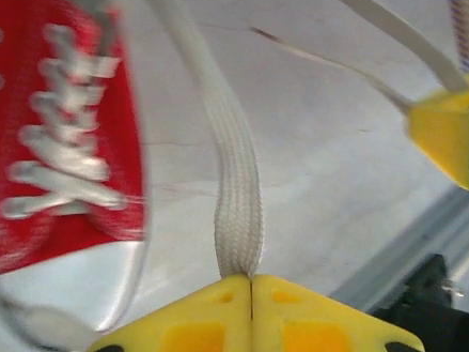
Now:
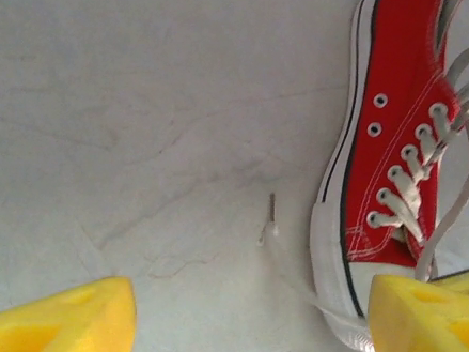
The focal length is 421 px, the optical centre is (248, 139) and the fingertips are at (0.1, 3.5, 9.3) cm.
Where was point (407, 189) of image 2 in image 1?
[55, 153]
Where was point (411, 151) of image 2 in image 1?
[44, 100]
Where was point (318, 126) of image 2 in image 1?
out of view
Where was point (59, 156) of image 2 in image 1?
out of view
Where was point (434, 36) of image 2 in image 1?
out of view
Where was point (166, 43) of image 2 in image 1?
out of view
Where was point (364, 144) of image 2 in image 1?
out of view
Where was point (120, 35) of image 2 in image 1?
out of view
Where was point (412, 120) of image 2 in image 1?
[34, 56]
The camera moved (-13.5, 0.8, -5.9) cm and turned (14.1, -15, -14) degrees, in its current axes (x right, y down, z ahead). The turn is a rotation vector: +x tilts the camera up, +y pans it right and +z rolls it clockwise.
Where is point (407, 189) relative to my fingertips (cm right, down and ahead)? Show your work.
In image 1: (55, 153)
Lens distortion: small
With the camera's turn undone = (55, 153) rotated by (-14.1, 15, 14) degrees = (163, 221)
Shift in x = 163 - 407 = -244 px
Pixels from centre = 163 - 248 = -85 px
Depth = (focal length · move right - pixels from centre · move ahead) / shift = (421 · (-13.5) - (-85) · (-5.9)) / (-244) = (-5683.5 - 501.5) / (-244) = -6185 / (-244) = 25.3 cm
Right of the camera = (x - centre x) · depth / focal length = (407 - 248) · 25.3 / 421 = 9.6 cm
Down from the camera = (y - centre y) · depth / focal length = (189 - 139) · 25.3 / 421 = 3.0 cm
From the fingertips = (right, down, depth) - fingertips = (9.6, 3.0, 25.3) - (0.1, 3.5, 9.3) = (9.5, -0.5, 16.0) cm
Would the fingertips close on that exact spot? no
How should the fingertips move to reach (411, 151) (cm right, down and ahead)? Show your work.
In image 1: (44, 100)
Lens distortion: small
With the camera's turn undone = (44, 100) rotated by (-14.1, 15, 14) degrees = (169, 171)
Shift in x = 169 - 411 = -242 px
Pixels from centre = 169 - 248 = -79 px
Depth = (focal length · move right - pixels from centre · move ahead) / shift = (421 · (-13.5) - (-79) · (-5.9)) / (-242) = (-5683.5 - 466.1) / (-242) = -6149.6 / (-242) = 25.4 cm
Right of the camera = (x - centre x) · depth / focal length = (411 - 248) · 25.4 / 421 = 9.8 cm
Down from the camera = (y - centre y) · depth / focal length = (151 - 139) · 25.4 / 421 = 0.7 cm
From the fingertips = (right, down, depth) - fingertips = (9.8, 0.7, 25.4) - (0.1, 3.5, 9.3) = (9.7, -2.8, 16.1) cm
Would the fingertips close on that exact spot? no
